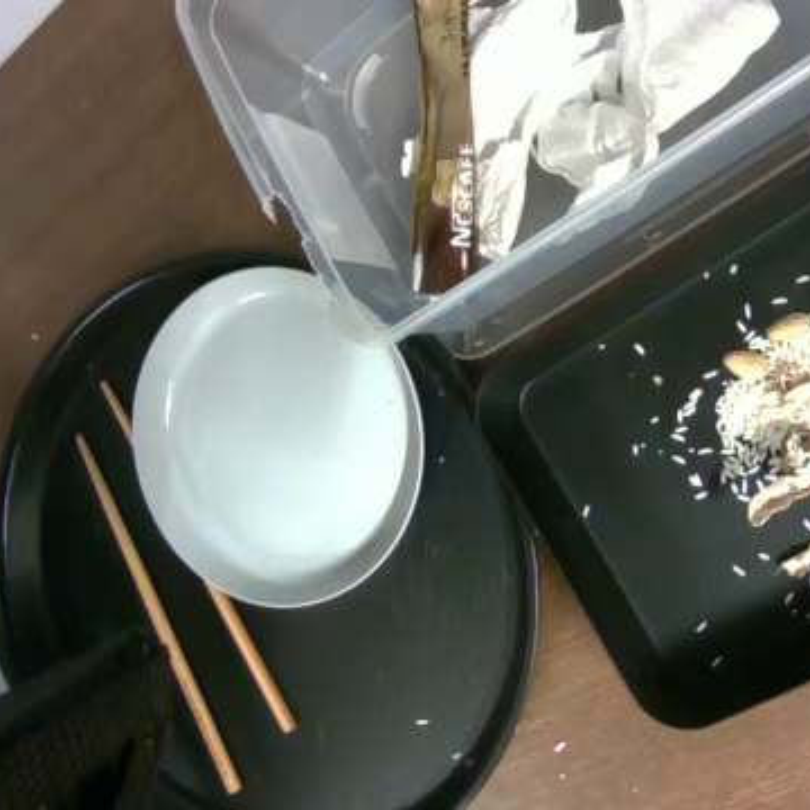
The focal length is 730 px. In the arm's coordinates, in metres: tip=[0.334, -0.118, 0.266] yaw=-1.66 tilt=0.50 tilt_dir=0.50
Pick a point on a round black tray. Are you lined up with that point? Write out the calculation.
Round black tray: at (399, 662)
Where the gripper would land: (674, 466)
Error right in the image ≈ -0.146 m
Error up in the image ≈ -0.114 m
Image right, in the arm's axes = (cos(yaw), sin(yaw)) = (cos(-1.66), sin(-1.66)) = (-0.089, -0.996)
Image up, in the arm's axes = (-sin(yaw), cos(yaw)) = (0.996, -0.089)
Move = error right · image right + error up · image up = -0.146 · (-0.089, -0.996) + (-0.114) · (0.996, -0.089) = (-0.101, 0.156) m
Target = tip + move = (0.334, -0.118) + (-0.101, 0.156) = (0.233, 0.038) m
Distance to move = √((-0.101)² + 0.156²) = 0.186 m
Lined up (within 0.02 m)? 0.186 ≥ 0.02, so no
